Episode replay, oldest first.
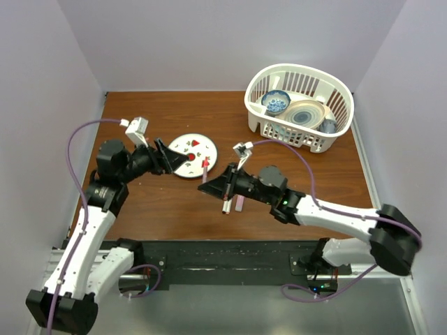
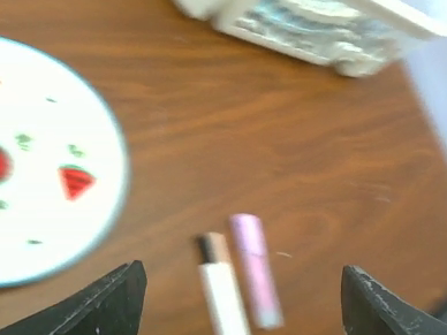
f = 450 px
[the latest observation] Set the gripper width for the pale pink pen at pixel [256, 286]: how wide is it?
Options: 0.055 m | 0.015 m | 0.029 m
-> 0.029 m
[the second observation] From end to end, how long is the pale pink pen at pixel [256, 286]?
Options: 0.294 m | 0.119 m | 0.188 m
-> 0.119 m
